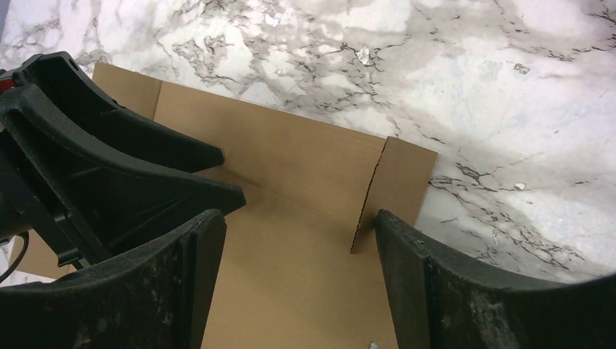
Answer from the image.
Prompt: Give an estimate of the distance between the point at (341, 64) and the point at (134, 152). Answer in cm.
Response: Straight line: 15.6cm.

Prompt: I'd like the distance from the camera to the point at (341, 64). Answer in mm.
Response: Close to 215mm.

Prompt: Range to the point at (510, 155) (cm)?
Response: Around 16.6cm.

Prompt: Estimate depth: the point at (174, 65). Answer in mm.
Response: 294mm.

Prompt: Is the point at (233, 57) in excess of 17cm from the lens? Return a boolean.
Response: true

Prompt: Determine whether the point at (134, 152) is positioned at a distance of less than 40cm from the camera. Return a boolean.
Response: true

